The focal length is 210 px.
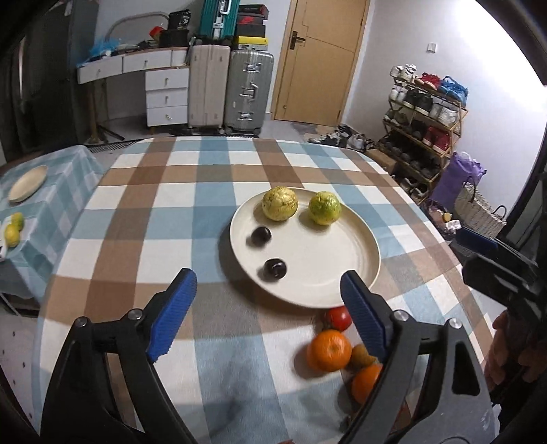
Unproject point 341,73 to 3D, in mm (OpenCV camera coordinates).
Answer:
(998, -2115, 2361)

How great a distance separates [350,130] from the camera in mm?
2651

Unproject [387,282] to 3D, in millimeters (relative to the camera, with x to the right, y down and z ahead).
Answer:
(187, 100, 299)

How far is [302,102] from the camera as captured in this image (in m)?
2.582

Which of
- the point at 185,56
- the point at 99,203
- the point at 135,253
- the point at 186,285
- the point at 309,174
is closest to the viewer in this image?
the point at 186,285

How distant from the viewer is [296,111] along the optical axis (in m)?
2.656

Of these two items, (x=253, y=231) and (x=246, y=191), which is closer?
(x=253, y=231)

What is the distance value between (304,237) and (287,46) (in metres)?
2.690

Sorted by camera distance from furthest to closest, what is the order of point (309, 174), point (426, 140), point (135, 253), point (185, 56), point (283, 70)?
1. point (283, 70)
2. point (426, 140)
3. point (185, 56)
4. point (309, 174)
5. point (135, 253)

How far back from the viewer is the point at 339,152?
0.667 meters

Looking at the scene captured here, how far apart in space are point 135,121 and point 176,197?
91.51 inches

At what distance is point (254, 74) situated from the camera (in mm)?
1513

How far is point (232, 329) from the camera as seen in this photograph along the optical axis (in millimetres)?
214

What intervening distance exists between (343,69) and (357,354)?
327.9cm

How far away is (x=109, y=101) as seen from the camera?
155.3 cm

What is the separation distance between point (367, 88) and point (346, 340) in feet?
10.602

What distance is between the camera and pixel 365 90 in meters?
2.407

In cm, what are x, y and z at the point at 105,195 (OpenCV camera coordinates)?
(-33.4, -5.0, 32.0)

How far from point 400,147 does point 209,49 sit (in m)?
2.013

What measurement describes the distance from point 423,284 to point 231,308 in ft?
1.091

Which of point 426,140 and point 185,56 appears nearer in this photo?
point 185,56

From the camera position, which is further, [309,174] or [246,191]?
[309,174]

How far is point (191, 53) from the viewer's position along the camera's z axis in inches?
48.00
